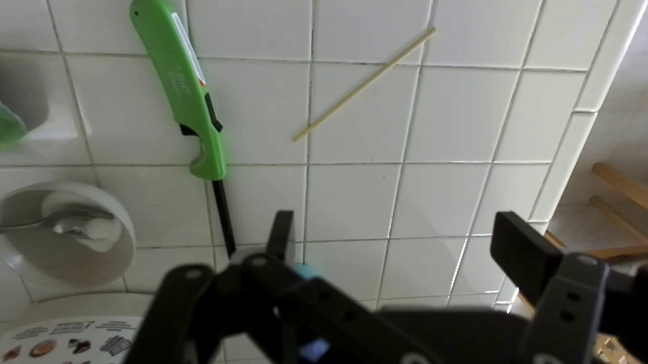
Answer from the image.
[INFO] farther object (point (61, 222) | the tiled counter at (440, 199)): the tiled counter at (440, 199)
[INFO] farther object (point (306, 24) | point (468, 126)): point (468, 126)
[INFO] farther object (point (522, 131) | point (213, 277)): point (522, 131)
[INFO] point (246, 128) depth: 38.9 cm
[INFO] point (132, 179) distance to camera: 40.1 cm
